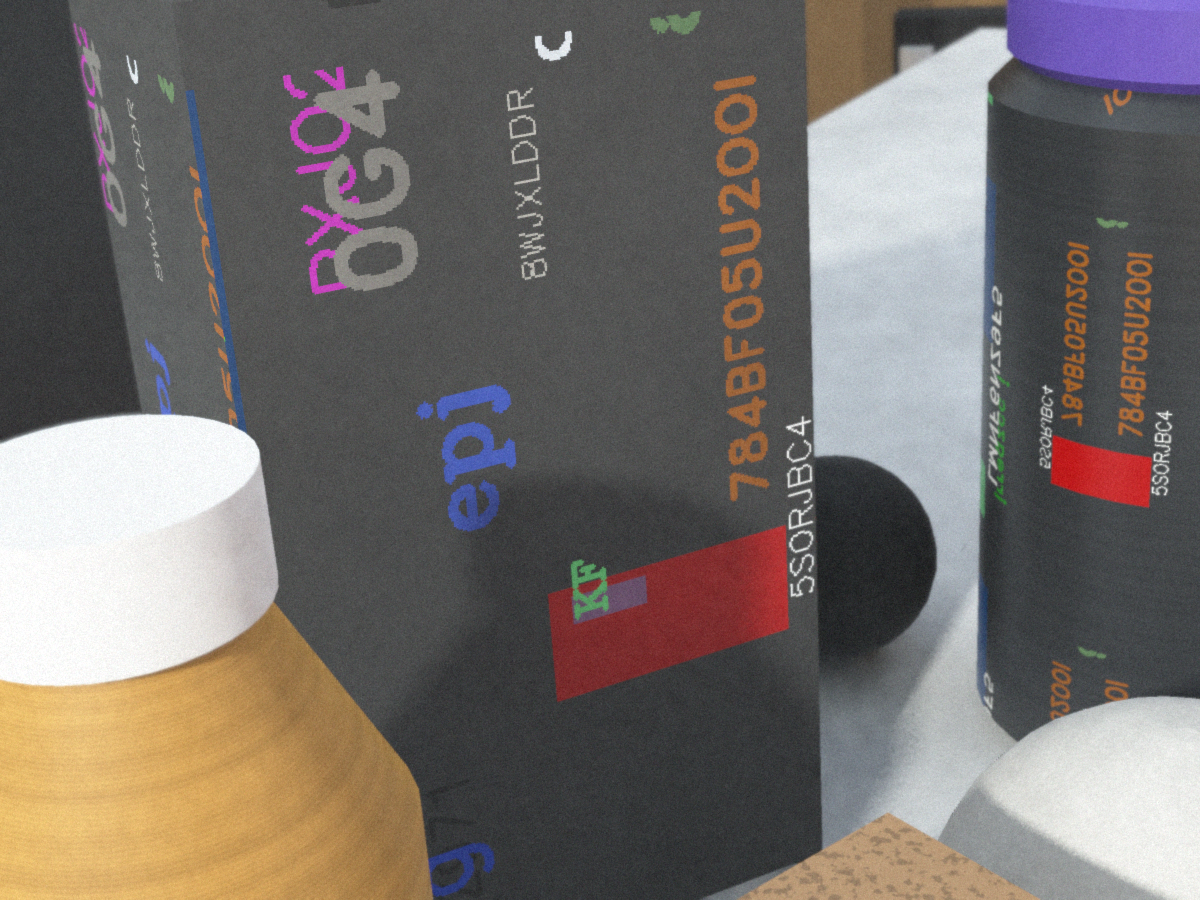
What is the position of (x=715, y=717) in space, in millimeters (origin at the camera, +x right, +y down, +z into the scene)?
(19, 44, 297)

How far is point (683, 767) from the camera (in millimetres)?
298

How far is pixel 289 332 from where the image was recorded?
241 mm

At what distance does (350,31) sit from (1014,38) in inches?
4.86

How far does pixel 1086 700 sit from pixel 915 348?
244mm

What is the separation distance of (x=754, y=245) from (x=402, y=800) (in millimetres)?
121

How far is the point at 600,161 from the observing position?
254 mm

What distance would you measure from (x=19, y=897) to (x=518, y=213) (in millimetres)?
124

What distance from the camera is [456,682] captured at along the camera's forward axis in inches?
10.70

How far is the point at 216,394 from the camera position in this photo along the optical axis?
250mm

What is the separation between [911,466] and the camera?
1.546 ft

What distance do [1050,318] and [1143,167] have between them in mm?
32

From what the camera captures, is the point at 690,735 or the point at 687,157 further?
the point at 690,735

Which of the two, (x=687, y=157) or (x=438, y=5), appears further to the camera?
(x=687, y=157)

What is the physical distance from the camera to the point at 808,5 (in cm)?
284.1

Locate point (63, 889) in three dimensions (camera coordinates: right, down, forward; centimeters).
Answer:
(-4.7, 3.8, 15.7)

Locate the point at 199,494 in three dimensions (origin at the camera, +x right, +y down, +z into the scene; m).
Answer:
(-0.035, 0.004, 0.159)

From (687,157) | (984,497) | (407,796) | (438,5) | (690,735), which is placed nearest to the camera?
(407,796)

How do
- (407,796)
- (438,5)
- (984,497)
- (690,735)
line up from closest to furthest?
(407,796) < (438,5) < (690,735) < (984,497)

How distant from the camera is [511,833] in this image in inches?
11.26

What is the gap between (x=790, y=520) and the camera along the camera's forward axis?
29.1 cm

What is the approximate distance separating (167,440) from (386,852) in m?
0.044

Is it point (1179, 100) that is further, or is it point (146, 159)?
point (1179, 100)
